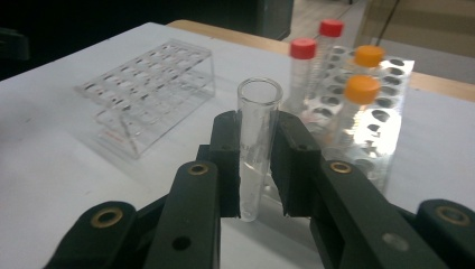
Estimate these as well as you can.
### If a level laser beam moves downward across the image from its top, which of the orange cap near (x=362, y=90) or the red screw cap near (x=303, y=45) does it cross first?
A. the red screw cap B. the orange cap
A

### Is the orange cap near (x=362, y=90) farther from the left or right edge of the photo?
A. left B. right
A

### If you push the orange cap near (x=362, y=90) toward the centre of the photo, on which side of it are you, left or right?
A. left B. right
B

